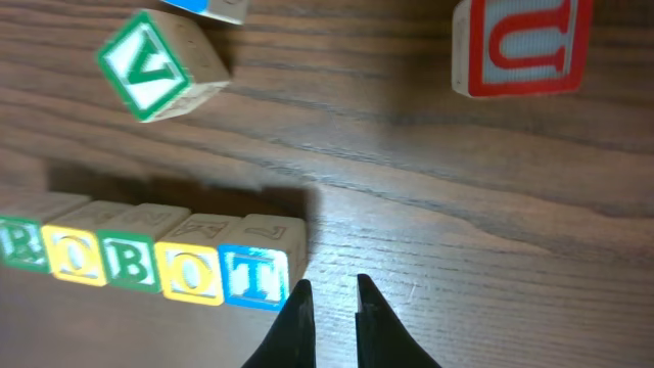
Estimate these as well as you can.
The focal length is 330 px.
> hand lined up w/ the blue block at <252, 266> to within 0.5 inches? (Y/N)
N
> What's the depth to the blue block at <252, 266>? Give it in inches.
approximately 5.2 inches
